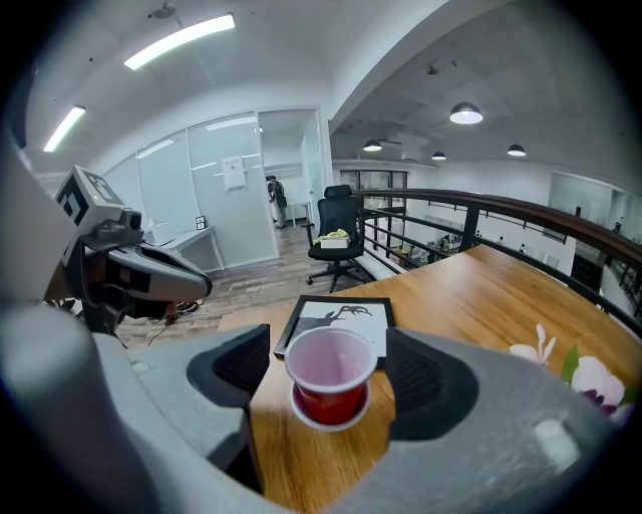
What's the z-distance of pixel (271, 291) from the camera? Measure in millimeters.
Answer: 1741 mm
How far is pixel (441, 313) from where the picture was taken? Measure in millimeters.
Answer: 254 mm
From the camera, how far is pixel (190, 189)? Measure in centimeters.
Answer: 182 cm
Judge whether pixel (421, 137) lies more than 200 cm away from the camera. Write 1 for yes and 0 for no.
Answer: 1
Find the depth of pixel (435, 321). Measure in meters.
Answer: 0.24 m
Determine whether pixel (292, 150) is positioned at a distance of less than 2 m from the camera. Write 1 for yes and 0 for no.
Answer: 0
